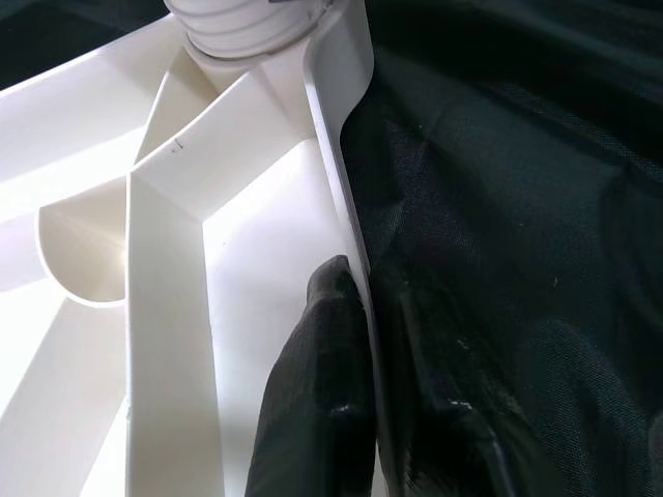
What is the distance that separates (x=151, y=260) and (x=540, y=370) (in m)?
0.11

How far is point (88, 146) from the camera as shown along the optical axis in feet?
0.62

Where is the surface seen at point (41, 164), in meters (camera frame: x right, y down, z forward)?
(-0.135, -0.038, 0.192)

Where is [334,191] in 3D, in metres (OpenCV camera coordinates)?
(0.000, -0.013, 0.099)

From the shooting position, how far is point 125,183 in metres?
0.14

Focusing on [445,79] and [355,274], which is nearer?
[355,274]

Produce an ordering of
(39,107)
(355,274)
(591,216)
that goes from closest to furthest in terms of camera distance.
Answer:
(355,274), (591,216), (39,107)

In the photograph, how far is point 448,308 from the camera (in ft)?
0.23

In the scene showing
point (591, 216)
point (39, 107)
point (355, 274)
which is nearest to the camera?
point (355, 274)

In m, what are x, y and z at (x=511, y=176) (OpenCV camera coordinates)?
(0.054, -0.022, 0.129)

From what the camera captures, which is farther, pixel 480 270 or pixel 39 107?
pixel 39 107

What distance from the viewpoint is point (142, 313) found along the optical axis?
0.364 feet

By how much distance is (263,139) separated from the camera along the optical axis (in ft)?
0.46

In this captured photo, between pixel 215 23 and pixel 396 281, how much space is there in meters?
0.09

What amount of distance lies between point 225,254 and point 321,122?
6.2cm

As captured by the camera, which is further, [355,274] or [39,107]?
[39,107]

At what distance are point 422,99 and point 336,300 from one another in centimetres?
10.1

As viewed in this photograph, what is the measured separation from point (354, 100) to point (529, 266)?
7.4cm

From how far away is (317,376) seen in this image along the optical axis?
0.06 meters

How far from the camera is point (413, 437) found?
59 millimetres

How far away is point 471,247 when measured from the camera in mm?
122

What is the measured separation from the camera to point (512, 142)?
133 mm

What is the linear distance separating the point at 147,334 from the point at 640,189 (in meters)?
0.14
